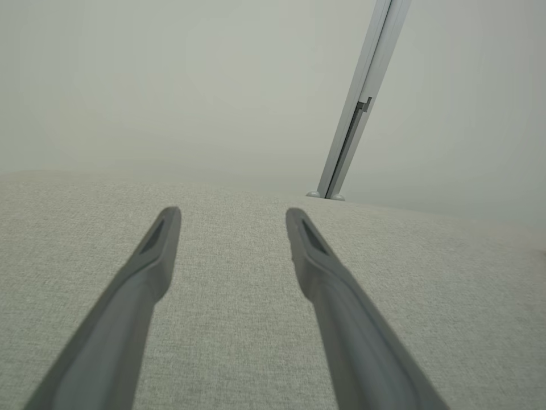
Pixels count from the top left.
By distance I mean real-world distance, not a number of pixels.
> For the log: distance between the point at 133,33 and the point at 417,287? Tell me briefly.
Close to 68 centimeters.
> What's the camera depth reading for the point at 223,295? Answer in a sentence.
Its depth is about 24 centimeters.
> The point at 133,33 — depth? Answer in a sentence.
It's 55 centimeters away.
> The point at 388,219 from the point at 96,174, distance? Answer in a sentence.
The distance is about 46 centimeters.
